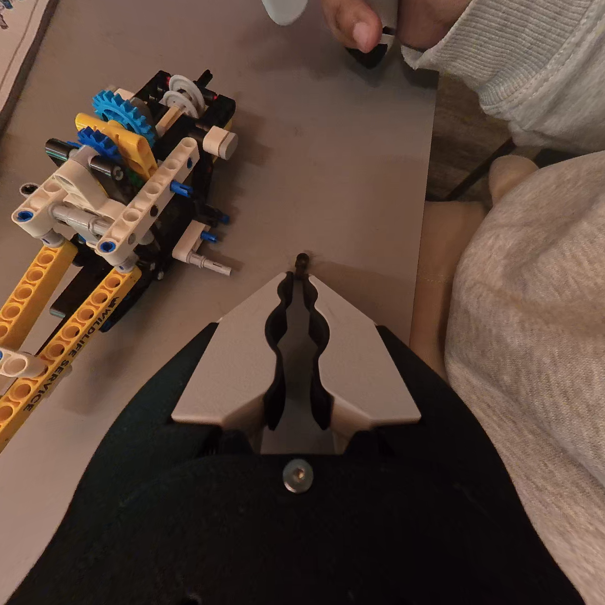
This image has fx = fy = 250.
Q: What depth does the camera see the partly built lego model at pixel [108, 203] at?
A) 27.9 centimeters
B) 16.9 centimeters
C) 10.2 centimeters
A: C) 10.2 centimeters
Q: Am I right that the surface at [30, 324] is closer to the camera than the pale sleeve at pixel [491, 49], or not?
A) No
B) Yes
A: B) Yes
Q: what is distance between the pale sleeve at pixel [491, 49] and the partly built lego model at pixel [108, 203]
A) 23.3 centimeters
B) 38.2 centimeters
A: A) 23.3 centimeters
